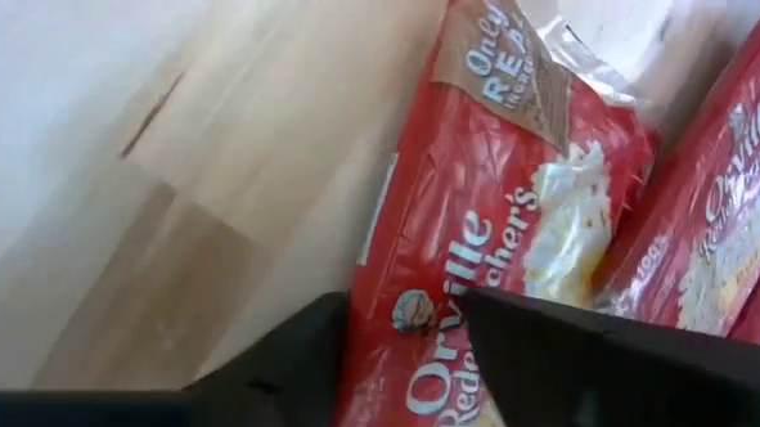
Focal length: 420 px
| horizontal and vertical end effector correction for the popcorn bag @ [520, 167] (millimeters) | 29 right, 37 up |
| horizontal and vertical end effector correction for the red bag @ [683, 264] (millimeters) | 92 right, 2 up |
| gripper advance needed to reach the red bag @ [683, 264] (millimeters) | 24 |
